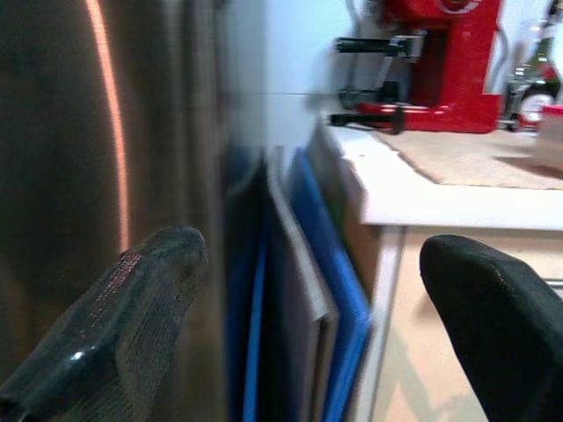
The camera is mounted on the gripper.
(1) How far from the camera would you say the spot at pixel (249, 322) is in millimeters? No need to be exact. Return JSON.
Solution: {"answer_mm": 412}
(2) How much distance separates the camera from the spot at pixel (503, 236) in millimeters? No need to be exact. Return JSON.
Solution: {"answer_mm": 350}
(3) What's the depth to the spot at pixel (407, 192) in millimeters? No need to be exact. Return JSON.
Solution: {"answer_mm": 324}
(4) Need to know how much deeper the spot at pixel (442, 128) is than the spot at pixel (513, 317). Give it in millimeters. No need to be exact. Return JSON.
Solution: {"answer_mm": 574}
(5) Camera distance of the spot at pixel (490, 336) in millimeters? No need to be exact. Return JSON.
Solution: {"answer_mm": 73}
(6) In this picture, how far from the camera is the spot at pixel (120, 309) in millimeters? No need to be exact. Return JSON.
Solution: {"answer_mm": 62}
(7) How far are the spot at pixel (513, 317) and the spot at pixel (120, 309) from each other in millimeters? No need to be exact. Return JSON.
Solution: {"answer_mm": 71}
